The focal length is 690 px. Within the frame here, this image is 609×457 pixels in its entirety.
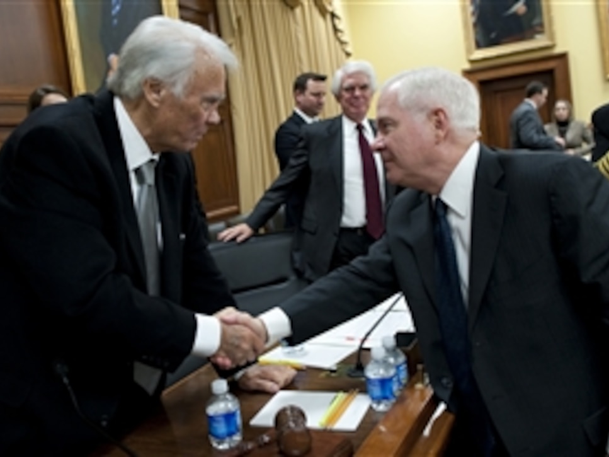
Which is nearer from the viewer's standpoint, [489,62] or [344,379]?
[344,379]

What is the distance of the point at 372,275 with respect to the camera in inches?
76.0

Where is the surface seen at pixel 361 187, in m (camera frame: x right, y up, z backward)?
(0.28, 0.20, -3.47)

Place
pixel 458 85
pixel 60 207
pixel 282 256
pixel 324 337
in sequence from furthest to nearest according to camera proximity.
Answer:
pixel 282 256 → pixel 324 337 → pixel 458 85 → pixel 60 207

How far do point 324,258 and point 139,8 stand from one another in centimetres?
313

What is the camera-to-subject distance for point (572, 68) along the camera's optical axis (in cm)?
946

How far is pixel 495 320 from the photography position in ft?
5.21

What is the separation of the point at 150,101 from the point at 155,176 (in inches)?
7.7

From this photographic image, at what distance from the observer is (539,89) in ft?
25.9

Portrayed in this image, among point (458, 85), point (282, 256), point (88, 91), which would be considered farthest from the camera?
point (88, 91)

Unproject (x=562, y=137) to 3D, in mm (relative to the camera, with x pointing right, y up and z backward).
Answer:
(3241, 1139, -8754)

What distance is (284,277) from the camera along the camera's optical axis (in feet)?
9.54

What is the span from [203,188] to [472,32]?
517 cm

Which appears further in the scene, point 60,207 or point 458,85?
point 458,85

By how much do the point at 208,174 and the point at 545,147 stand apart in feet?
11.9

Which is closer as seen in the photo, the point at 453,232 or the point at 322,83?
the point at 453,232

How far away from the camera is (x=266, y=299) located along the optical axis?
9.10 ft

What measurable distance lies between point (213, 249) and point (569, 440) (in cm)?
160

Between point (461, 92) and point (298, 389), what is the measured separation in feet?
2.74

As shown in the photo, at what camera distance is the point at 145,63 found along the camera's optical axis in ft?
5.10

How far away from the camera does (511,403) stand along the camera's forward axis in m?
1.57

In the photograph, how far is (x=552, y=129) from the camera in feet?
29.2

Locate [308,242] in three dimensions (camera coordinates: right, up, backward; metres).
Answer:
(0.02, -0.07, -3.37)
